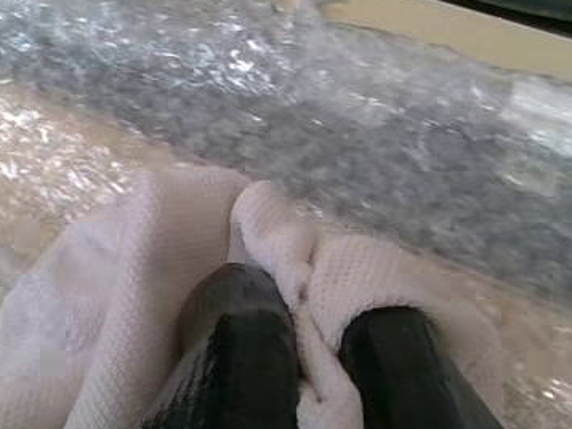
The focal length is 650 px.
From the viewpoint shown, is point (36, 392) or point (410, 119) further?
point (410, 119)

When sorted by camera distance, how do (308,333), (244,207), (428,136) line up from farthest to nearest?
1. (428,136)
2. (244,207)
3. (308,333)

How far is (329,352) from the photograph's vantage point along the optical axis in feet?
0.235

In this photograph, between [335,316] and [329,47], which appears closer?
[335,316]

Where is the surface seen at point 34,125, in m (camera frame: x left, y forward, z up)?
(0.079, 0.201, 0.028)

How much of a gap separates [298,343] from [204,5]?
0.400 feet

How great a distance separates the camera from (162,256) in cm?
9.1

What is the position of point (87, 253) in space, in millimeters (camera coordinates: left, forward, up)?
(32, 105, -6)

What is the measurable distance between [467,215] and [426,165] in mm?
14

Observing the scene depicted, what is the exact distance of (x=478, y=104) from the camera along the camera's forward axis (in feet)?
0.495

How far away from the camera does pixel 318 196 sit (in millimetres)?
168

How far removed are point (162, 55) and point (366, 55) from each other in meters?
0.051

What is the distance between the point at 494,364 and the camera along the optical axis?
84 mm

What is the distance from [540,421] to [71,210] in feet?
0.448

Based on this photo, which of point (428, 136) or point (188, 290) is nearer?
point (188, 290)

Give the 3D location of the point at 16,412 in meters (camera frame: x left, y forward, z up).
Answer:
(0.033, 0.077, -0.024)

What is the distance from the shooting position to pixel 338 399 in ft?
0.210

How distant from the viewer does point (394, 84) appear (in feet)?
0.503

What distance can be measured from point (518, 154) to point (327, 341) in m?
0.087

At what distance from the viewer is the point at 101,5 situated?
0.177 metres

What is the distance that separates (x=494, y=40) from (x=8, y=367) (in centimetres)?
44.8

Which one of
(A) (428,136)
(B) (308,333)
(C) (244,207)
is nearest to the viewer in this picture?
(B) (308,333)

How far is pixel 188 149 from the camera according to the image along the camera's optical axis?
17.0 cm
